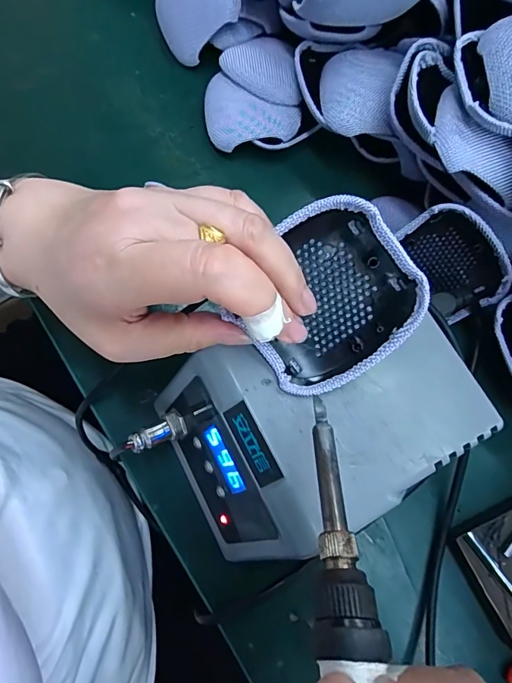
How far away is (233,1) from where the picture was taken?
0.330 meters

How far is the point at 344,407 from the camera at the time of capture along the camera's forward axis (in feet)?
0.693

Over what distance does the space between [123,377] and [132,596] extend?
0.622ft

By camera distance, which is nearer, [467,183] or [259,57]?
[467,183]

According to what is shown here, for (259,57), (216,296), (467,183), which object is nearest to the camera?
(216,296)

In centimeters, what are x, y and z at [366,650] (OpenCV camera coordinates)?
(3.1, 8.7, 12.3)

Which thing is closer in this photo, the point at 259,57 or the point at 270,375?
the point at 270,375

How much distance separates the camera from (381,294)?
20.5cm

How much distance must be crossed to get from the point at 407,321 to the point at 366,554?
0.538 feet

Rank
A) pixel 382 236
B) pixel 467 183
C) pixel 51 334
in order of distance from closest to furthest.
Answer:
pixel 382 236 → pixel 467 183 → pixel 51 334

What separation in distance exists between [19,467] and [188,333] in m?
0.213

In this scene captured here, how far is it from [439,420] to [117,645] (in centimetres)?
29.3

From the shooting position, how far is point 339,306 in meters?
0.210

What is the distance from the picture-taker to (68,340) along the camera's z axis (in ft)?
0.984

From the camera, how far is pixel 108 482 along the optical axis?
0.368m

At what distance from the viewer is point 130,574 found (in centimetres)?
35.0

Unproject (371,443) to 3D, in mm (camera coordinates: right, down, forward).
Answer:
(56, 49, 210)

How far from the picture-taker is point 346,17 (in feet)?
0.983

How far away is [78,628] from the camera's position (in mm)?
291

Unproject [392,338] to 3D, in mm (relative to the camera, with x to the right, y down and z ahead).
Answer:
(64, -1, 202)

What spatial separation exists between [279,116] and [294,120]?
0.012m

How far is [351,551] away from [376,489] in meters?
0.066

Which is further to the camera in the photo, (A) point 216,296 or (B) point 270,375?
(B) point 270,375
